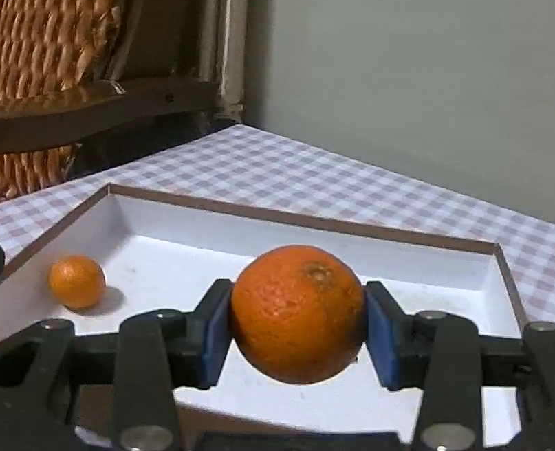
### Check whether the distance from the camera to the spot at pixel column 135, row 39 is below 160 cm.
yes

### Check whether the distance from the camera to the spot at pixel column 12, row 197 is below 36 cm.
no

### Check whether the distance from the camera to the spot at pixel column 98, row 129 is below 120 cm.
yes

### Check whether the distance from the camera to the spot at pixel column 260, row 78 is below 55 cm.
no

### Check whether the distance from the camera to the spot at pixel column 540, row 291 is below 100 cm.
yes

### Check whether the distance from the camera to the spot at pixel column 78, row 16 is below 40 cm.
no

